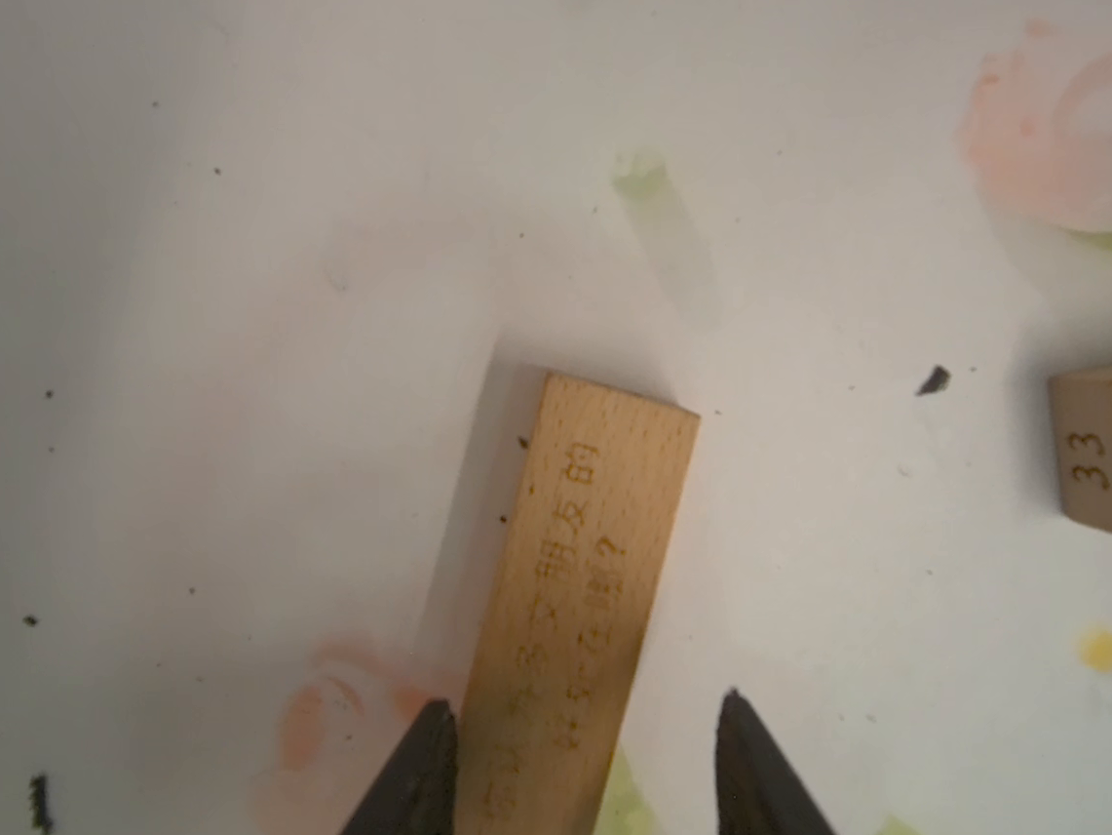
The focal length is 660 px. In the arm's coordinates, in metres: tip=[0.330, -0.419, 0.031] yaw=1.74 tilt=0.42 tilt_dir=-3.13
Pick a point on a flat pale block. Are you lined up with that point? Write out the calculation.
Flat pale block: at (579, 583)
Where the gripper would land: (590, 716)
Gap right in the picture ≈ -0.002 m
Gap up in the picture ≈ 0.020 m
Picture right, in the arm's axes = (cos(yaw), sin(yaw)) = (cos(1.74), sin(1.74)) = (-0.168, 0.986)
Picture up, in the arm's axes = (-sin(yaw), cos(yaw)) = (-0.986, -0.168)
Move = gap right × picture right + gap up × picture up = -0.002 × (-0.168, 0.986) + 0.020 × (-0.986, -0.168) = (-0.019, -0.005) m
Goal = tip + move = (0.330, -0.419) + (-0.019, -0.005) = (0.311, -0.424) m
Distance to move = √((-0.019)² + (-0.005)²) = 0.01965 m
Lined up (within 0.02 m)? 0.01965 < 0.02, so yes
